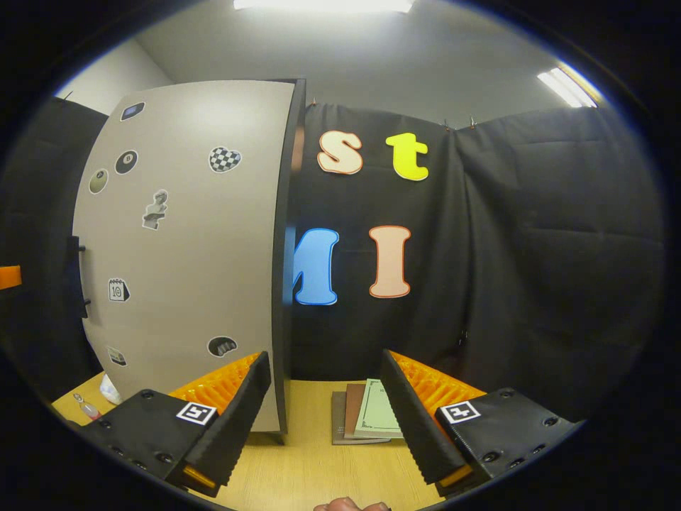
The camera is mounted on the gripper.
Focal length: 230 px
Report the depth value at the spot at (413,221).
Approximately 882 mm.
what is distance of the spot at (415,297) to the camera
Approximately 873 mm.
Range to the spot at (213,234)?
Approximately 251 mm.
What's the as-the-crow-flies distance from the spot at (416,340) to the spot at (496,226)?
Approximately 605 mm.
